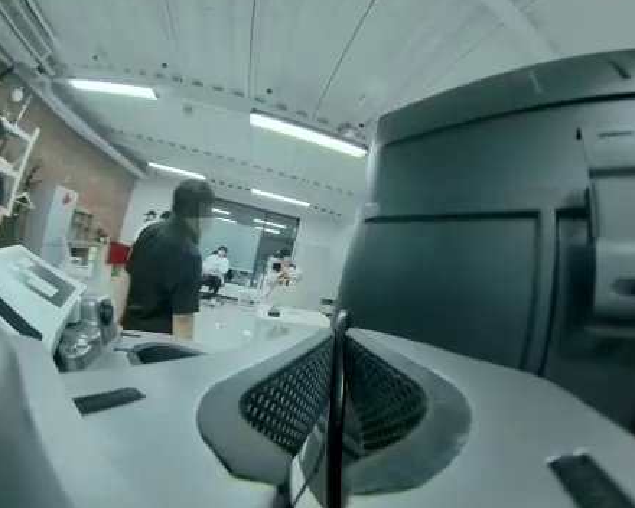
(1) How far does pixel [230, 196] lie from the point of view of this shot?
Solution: approx. 195 in
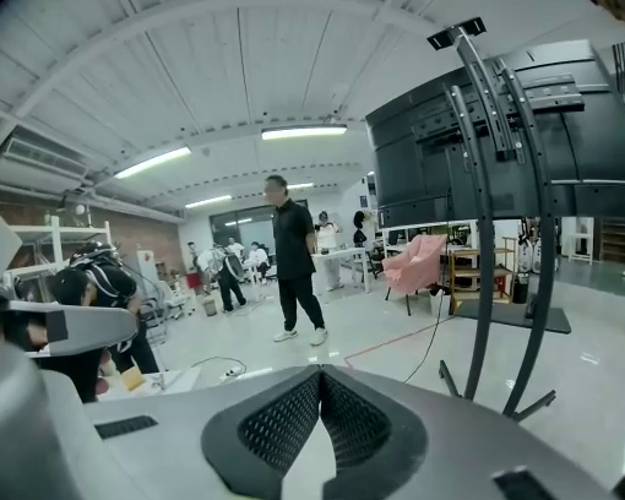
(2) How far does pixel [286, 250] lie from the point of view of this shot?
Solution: approx. 64 in
